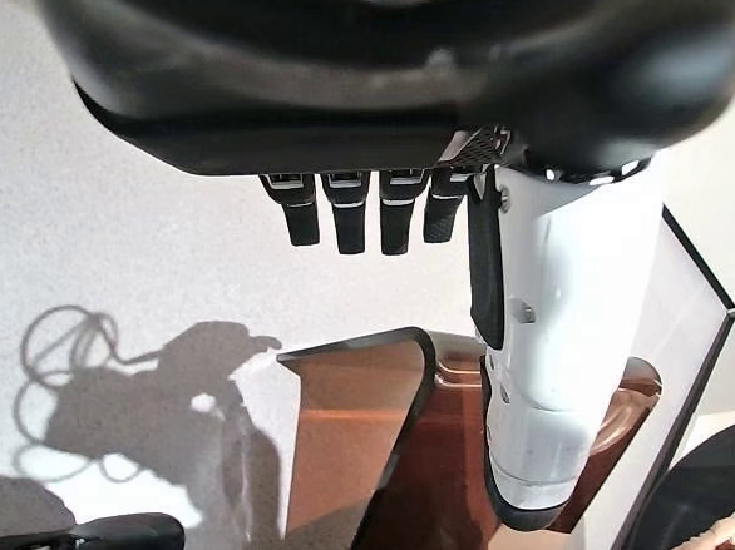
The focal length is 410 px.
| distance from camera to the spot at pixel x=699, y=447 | 44 cm |
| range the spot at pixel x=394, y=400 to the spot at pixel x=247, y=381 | 22 cm |
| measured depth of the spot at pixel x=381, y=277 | 69 cm |
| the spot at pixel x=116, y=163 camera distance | 55 cm |
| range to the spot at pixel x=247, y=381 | 52 cm |
